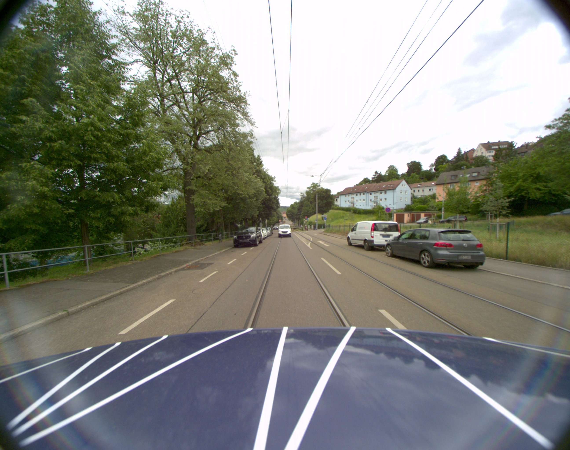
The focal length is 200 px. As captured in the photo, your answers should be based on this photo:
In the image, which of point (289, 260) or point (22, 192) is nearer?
point (22, 192)

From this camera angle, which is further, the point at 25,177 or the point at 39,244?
the point at 39,244

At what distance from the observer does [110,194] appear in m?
7.39

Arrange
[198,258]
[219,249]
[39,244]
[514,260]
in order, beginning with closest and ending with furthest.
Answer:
[39,244]
[514,260]
[198,258]
[219,249]

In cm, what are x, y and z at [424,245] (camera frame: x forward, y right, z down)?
(738, 511, 66)

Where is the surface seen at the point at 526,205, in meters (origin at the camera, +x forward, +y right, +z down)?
(37.34, 44.85, -3.99)

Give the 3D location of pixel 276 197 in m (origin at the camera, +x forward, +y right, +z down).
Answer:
(45.37, -2.06, -6.76)

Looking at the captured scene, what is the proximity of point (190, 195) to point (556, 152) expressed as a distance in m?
41.3

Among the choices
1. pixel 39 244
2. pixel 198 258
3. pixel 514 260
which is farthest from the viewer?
pixel 198 258

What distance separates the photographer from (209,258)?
11426 millimetres

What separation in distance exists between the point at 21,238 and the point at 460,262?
554 inches

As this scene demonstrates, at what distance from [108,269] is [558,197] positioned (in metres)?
59.5

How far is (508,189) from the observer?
115 feet

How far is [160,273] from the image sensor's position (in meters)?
7.66

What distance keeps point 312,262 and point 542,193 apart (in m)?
49.6

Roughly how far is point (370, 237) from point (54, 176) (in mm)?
13307

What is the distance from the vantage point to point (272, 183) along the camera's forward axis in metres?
45.4

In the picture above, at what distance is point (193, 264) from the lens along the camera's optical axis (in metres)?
9.46

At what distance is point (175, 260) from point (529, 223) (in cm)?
4567

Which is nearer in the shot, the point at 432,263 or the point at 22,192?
the point at 22,192

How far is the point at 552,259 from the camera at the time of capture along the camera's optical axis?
22.5 ft

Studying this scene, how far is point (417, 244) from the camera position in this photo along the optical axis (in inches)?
310

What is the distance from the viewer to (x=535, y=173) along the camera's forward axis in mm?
32488
